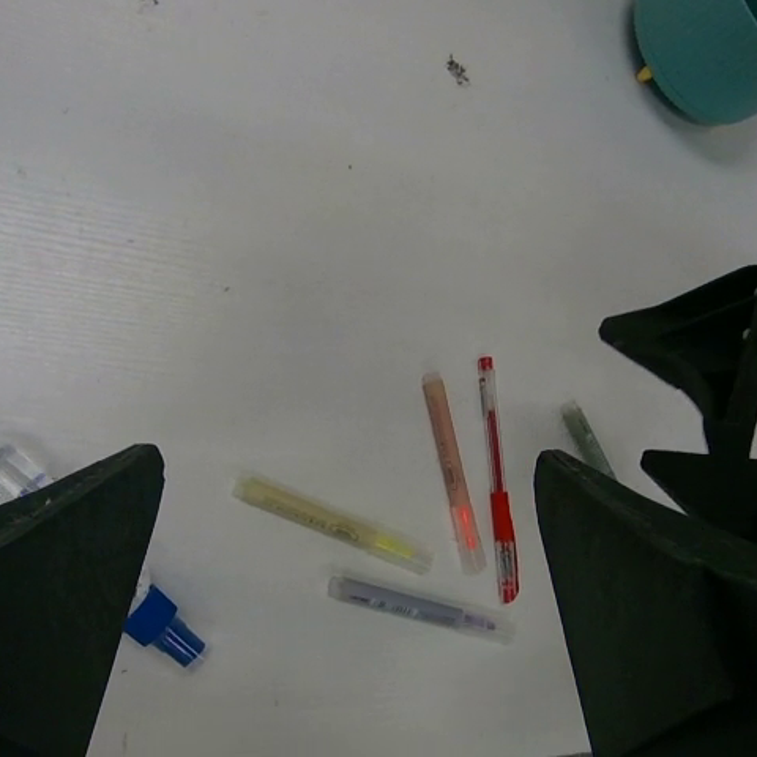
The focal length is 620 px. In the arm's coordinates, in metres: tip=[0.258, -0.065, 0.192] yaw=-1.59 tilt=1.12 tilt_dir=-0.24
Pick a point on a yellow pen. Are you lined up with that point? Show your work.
Yellow pen: pixel (259, 492)
Where the gripper would land if it went straight down: (206, 481)
Gap right in the image: about 0.026 m
Gap up in the image: about -0.005 m
Image right, in the arm's axes = (cos(yaw), sin(yaw)) = (cos(-1.59), sin(-1.59)) = (-0.019, -1.000)
Image up, in the arm's axes = (-sin(yaw), cos(yaw)) = (1.000, -0.019)
Move = gap right * image right + gap up * image up = 0.026 * (-0.019, -1.000) + (-0.005) * (1.000, -0.019) = (-0.005, -0.026) m
New position = tip + move = (0.258, -0.065) + (-0.005, -0.026) = (0.253, -0.091) m
Length of the move = sqrt((-0.005)^2 + (-0.026)^2) = 0.026 m
Lined up (within 0.02 m)? 0.026 >= 0.02, so no
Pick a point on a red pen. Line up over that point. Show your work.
Red pen: pixel (508, 584)
Where the gripper would land if it went straight down: (206, 481)
Gap right in the image: about 0.182 m
Gap up in the image: about -0.058 m
Image right, in the arm's axes = (cos(yaw), sin(yaw)) = (cos(-1.59), sin(-1.59)) = (-0.019, -1.000)
Image up, in the arm's axes = (-sin(yaw), cos(yaw)) = (1.000, -0.019)
Move = gap right * image right + gap up * image up = 0.182 * (-0.019, -1.000) + (-0.058) * (1.000, -0.019) = (-0.061, -0.181) m
New position = tip + move = (0.258, -0.065) + (-0.061, -0.181) = (0.197, -0.246) m
Length of the move = sqrt((-0.061)^2 + (-0.181)^2) = 0.191 m
Lined up to begin with (within 0.02 m)? 0.191 >= 0.02, so no
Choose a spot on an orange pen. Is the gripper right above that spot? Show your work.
Orange pen: pixel (462, 516)
Where the gripper would land if it went straight down: (206, 481)
Gap right in the image: about 0.149 m
Gap up in the image: about -0.017 m
Image right, in the arm's axes = (cos(yaw), sin(yaw)) = (cos(-1.59), sin(-1.59)) = (-0.019, -1.000)
Image up, in the arm's axes = (-sin(yaw), cos(yaw)) = (1.000, -0.019)
Move = gap right * image right + gap up * image up = 0.149 * (-0.019, -1.000) + (-0.017) * (1.000, -0.019) = (-0.020, -0.149) m
New position = tip + move = (0.258, -0.065) + (-0.020, -0.149) = (0.238, -0.214) m
Length of the move = sqrt((-0.020)^2 + (-0.149)^2) = 0.150 m
Lined up (within 0.02 m)? 0.150 >= 0.02, so no
